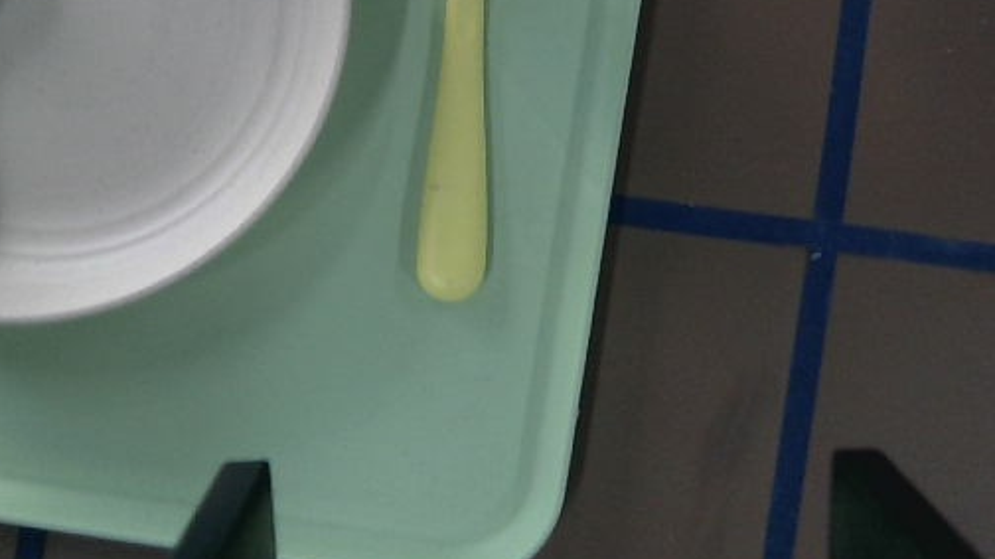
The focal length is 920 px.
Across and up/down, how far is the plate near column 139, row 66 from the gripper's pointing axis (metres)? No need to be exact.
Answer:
The sideways and vertical offset from the gripper's axis to the plate near column 139, row 66 is 0.12 metres to the left and 0.07 metres up.
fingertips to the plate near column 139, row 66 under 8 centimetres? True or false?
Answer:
False
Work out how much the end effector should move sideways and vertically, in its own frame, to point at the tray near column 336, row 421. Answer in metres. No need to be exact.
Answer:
To line the gripper up with the tray near column 336, row 421 in its own frame, it should move 0.06 metres to the left and 0.04 metres down.
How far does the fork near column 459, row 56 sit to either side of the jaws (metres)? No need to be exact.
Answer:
The side-to-side move that centers the gripper on the fork near column 459, row 56 is 0.02 metres to the left.
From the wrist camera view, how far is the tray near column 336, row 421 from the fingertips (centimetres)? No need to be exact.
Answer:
The gap from the gripper tips to the tray near column 336, row 421 is around 15 centimetres.
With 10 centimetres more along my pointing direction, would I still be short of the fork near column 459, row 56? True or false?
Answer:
True
